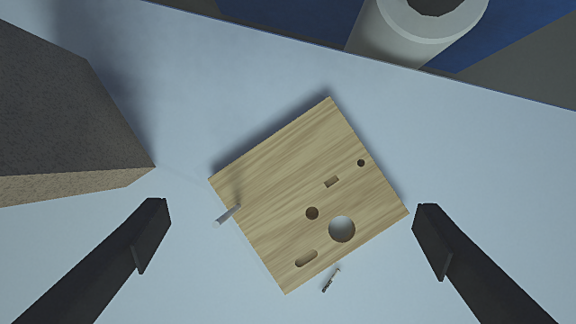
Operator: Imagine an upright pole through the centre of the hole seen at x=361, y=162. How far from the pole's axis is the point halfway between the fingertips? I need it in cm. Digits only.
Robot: 5.8
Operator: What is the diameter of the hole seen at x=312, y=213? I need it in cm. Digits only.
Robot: 1.1
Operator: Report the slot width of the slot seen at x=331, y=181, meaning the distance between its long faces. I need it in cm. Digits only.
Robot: 0.6
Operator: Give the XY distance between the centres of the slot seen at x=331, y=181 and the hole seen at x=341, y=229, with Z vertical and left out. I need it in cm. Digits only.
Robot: 4.0
